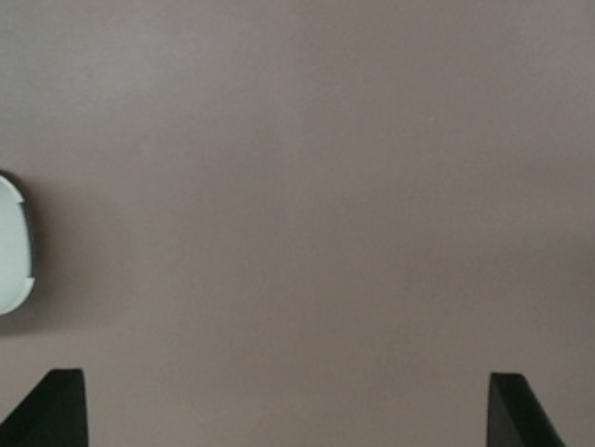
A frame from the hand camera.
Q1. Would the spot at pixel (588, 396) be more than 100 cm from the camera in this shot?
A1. no

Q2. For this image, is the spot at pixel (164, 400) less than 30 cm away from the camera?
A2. no

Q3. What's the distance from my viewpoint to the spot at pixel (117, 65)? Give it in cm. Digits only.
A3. 61.0

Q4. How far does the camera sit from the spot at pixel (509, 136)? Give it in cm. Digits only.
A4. 58.6

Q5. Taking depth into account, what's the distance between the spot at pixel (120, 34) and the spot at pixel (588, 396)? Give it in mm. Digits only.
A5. 534

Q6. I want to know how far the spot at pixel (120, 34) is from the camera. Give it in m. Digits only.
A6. 0.604

